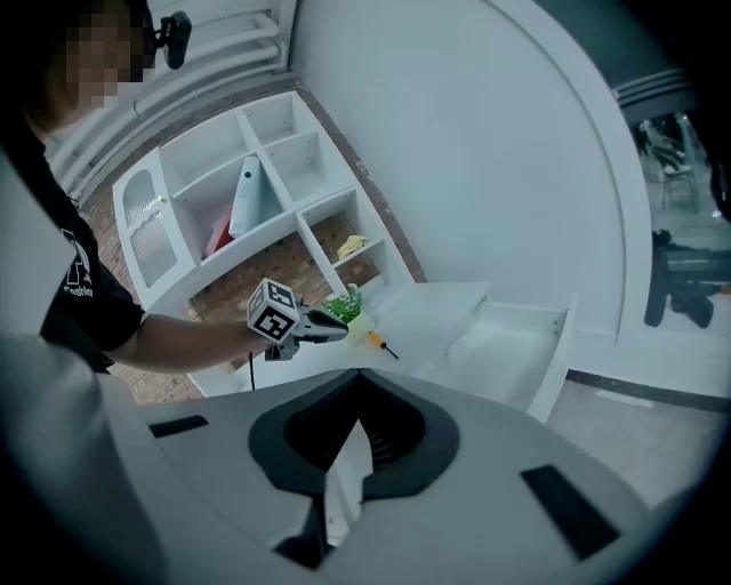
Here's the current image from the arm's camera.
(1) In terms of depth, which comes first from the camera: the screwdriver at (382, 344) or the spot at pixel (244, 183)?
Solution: screwdriver at (382, 344)
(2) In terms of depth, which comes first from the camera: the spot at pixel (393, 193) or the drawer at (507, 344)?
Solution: drawer at (507, 344)
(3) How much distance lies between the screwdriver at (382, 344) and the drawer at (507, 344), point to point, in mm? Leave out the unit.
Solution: 328
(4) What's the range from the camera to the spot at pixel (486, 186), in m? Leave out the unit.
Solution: 0.51
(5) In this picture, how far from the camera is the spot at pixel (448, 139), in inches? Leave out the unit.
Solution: 20
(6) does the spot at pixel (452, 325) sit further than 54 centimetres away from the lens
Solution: No
